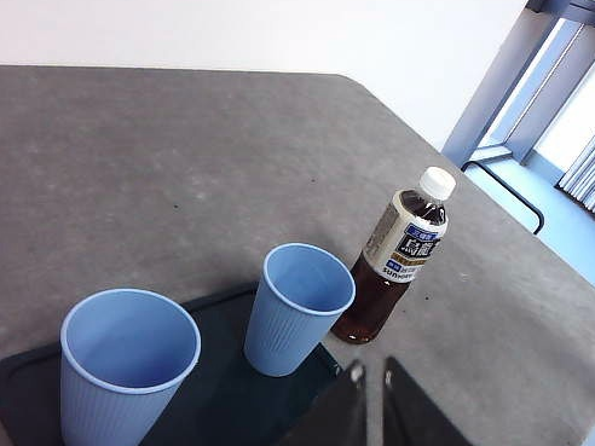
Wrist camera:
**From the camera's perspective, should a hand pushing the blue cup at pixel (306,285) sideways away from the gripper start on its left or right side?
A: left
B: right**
B

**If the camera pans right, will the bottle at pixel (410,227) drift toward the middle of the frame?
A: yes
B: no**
A

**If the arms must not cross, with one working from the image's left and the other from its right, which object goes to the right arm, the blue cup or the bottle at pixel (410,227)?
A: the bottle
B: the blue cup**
A

